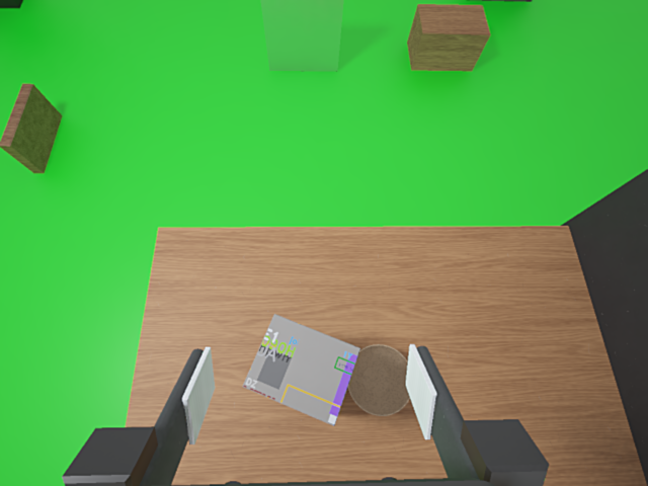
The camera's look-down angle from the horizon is 68°.
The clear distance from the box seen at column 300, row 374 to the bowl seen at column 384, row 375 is 0.3 inches.
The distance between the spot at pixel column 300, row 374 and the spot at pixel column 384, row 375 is 9.8 inches.
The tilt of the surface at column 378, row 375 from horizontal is 0°.
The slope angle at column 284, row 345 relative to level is 0°.
